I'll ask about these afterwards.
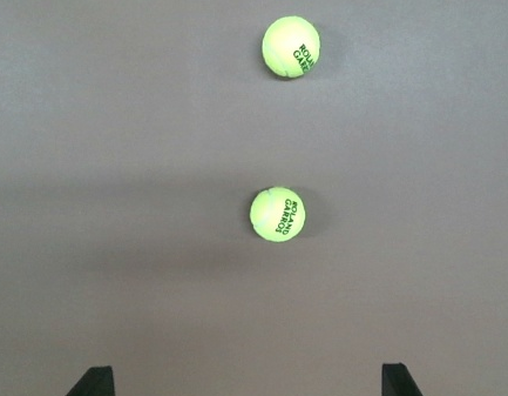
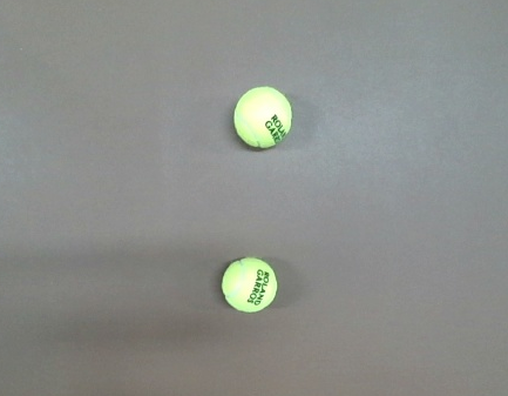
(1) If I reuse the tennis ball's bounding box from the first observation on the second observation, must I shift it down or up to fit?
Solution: Down
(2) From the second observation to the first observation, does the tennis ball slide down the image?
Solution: No
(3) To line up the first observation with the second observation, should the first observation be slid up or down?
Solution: Down
